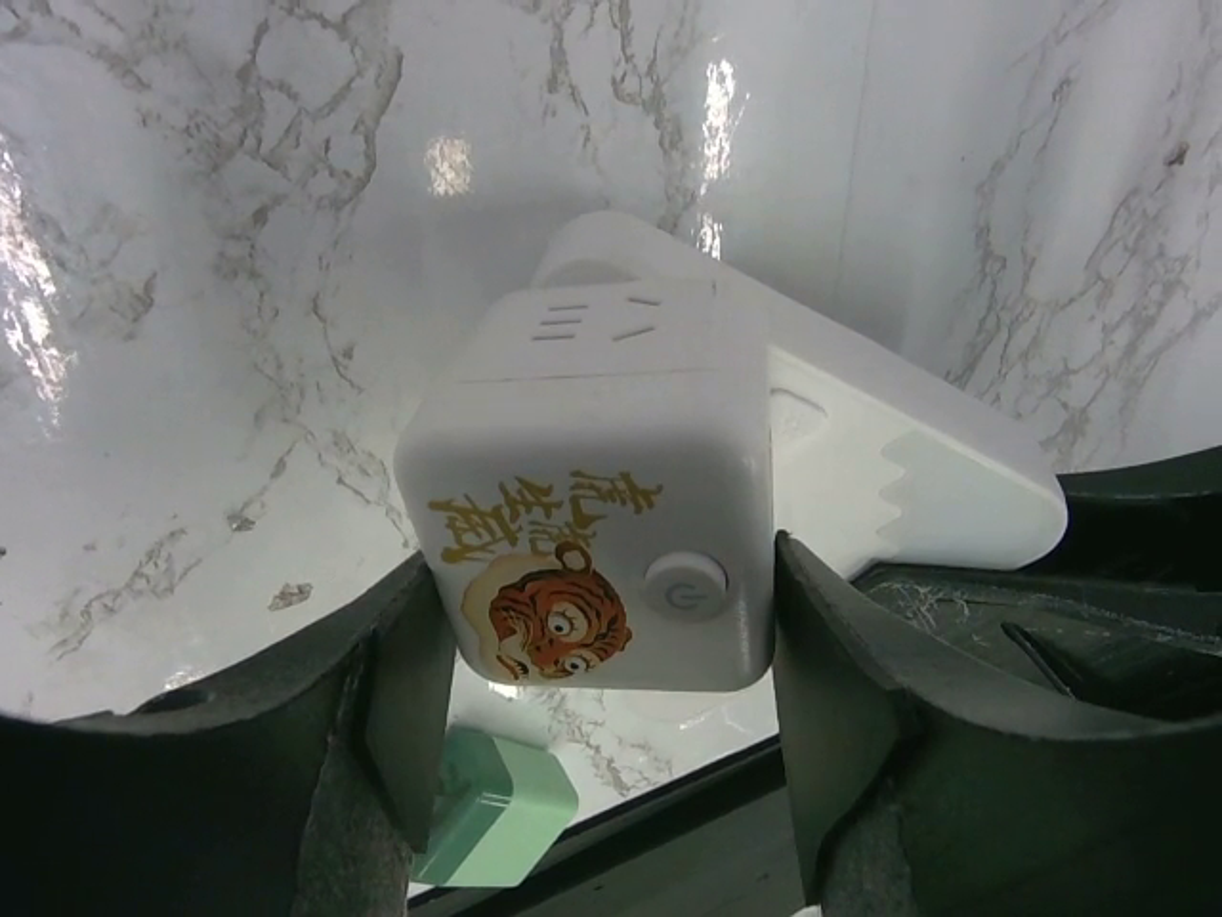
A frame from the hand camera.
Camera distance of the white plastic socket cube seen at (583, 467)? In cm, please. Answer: 10.5 centimetres
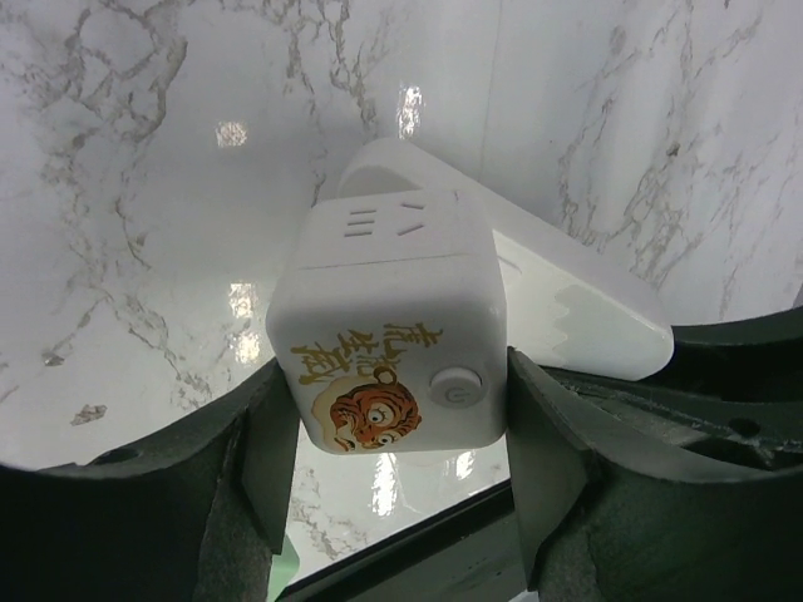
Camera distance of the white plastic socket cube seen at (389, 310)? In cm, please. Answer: 10.9 centimetres
